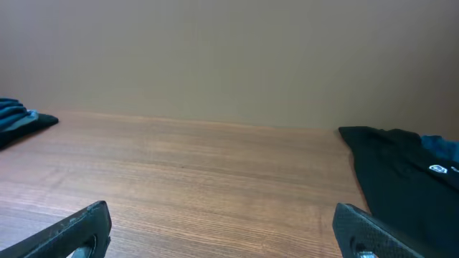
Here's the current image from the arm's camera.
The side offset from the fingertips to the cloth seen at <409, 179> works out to 30.1 cm right.
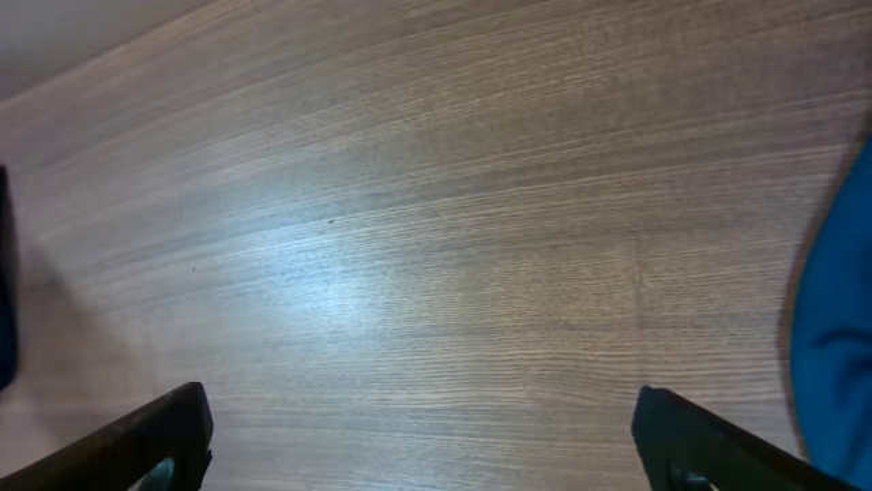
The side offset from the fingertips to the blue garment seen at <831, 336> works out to 21.2 cm right.
